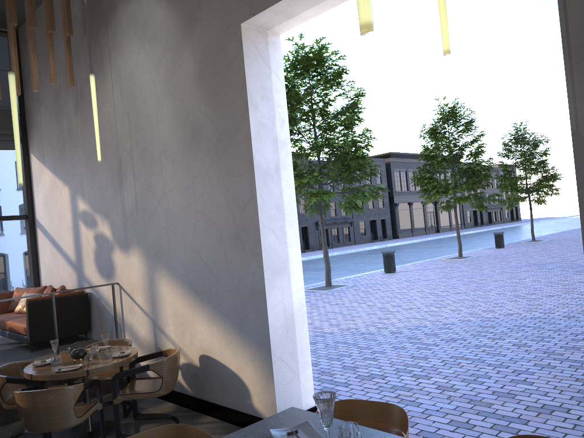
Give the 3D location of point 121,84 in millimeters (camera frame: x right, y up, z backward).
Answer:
(-2149, 1703, -6385)

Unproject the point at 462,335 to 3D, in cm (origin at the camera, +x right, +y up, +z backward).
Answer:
(272, -185, -805)

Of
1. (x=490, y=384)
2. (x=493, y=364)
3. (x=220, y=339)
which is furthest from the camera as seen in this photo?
(x=493, y=364)

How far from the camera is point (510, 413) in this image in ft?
15.8

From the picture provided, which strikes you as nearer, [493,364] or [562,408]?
[562,408]

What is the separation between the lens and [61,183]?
8019mm

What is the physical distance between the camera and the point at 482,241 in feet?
108

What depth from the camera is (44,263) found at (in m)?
8.81

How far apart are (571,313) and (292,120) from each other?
8856 mm

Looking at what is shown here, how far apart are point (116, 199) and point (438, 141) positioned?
53.3 feet

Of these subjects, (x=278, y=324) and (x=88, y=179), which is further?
(x=88, y=179)

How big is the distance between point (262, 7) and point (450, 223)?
169 ft

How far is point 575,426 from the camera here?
14.5ft

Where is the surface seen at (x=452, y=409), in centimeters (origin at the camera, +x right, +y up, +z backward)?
(160, -190, -505)

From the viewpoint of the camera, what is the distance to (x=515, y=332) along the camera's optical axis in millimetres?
7882

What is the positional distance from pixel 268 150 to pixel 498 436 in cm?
324

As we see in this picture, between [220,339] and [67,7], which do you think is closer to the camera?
[220,339]

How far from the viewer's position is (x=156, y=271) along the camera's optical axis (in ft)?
19.8

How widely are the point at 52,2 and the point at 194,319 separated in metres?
4.67

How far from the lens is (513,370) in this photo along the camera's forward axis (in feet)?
19.9

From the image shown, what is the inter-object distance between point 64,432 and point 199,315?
1.85 m

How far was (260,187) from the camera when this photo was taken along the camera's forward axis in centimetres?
467

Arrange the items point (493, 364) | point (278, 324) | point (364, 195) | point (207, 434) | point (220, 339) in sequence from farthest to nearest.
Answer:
point (364, 195), point (493, 364), point (220, 339), point (278, 324), point (207, 434)
